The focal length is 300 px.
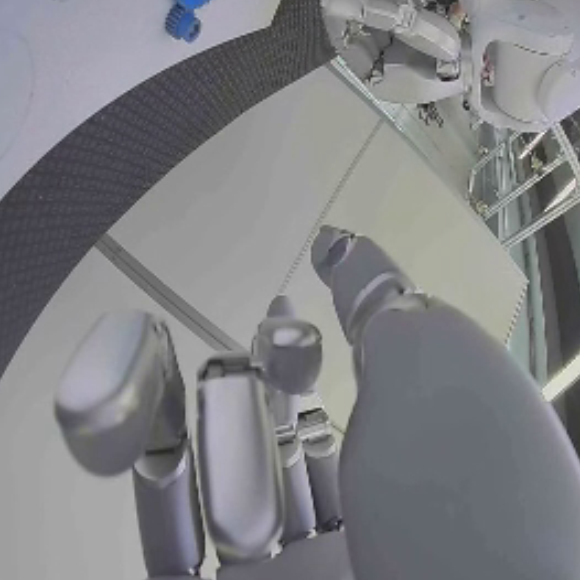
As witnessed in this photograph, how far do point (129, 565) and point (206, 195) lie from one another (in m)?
1.144

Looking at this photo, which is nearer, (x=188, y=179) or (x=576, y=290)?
(x=188, y=179)

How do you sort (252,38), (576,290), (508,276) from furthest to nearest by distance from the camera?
(576,290) → (508,276) → (252,38)

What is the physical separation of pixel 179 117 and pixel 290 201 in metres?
0.926

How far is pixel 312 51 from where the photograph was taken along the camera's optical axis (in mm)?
494

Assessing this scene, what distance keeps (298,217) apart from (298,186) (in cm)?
10.3

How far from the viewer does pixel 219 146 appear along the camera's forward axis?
1.188m

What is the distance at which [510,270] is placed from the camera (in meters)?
1.118

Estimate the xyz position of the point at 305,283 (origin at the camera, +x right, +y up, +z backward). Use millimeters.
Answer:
(60, 21, -1186)

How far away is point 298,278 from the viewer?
1190mm

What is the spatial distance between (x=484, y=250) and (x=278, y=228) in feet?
2.949

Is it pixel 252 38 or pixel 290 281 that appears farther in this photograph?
pixel 290 281

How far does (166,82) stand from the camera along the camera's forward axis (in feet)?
0.802

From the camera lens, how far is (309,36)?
1.427 feet

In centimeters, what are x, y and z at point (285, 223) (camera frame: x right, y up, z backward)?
(-2.1, 21.2, -120.7)

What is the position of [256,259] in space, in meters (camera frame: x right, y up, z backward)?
(-0.131, 0.097, -1.190)

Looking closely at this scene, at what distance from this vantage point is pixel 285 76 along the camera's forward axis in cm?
48.4

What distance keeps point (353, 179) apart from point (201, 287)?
0.704m

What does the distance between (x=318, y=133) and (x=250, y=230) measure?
43.0cm

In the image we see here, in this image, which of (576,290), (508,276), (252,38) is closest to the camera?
(252,38)

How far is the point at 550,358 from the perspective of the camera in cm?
181.2

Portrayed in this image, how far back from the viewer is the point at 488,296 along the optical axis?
1.142 meters
